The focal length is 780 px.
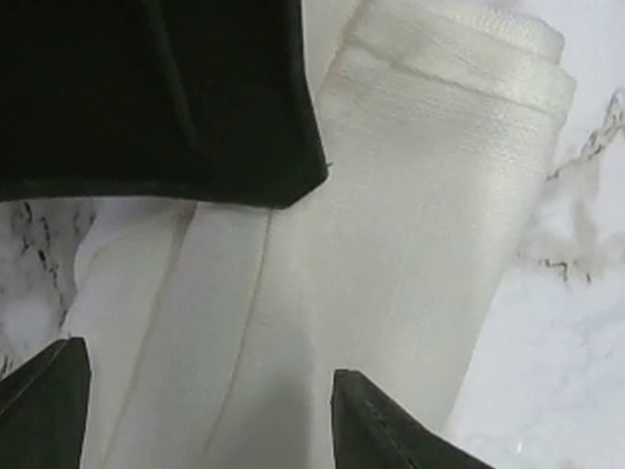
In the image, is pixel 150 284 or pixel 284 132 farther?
pixel 150 284

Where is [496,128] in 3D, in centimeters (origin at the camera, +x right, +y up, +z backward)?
(3.8, 2.2, -17.3)

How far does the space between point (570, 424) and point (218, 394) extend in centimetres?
9.3

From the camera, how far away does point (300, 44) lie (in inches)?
5.22

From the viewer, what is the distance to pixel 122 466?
0.541 feet

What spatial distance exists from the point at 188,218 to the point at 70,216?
0.03 metres

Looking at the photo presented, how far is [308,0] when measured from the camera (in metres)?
0.17

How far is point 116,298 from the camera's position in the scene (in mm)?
168

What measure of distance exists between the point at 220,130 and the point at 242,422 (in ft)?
0.23

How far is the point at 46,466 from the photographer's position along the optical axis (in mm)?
120

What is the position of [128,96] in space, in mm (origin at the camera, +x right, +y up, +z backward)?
(-28, 21, -118)

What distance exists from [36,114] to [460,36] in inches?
3.72

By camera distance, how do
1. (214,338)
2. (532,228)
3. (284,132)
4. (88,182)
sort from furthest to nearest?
(532,228) → (214,338) → (284,132) → (88,182)

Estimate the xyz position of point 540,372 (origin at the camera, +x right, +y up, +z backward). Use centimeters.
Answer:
(5.6, -3.5, -20.0)

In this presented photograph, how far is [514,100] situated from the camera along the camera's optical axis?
6.73 inches

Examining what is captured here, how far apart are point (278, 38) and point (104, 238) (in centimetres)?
6.7

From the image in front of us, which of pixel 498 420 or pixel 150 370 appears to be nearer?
pixel 150 370

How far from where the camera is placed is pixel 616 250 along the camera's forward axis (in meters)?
0.20

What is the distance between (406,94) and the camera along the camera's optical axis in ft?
0.56

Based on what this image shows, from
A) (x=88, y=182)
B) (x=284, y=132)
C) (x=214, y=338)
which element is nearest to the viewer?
(x=88, y=182)

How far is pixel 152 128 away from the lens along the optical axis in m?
0.12

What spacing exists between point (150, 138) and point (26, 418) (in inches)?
1.87

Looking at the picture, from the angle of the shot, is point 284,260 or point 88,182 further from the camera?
point 284,260
